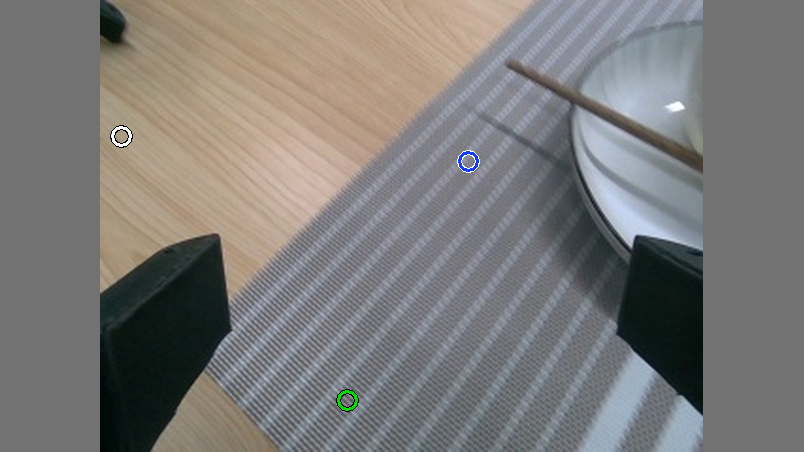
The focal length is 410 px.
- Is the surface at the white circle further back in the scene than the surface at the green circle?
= yes
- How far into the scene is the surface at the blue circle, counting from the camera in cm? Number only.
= 22.3
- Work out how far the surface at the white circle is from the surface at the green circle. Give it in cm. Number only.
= 19.7
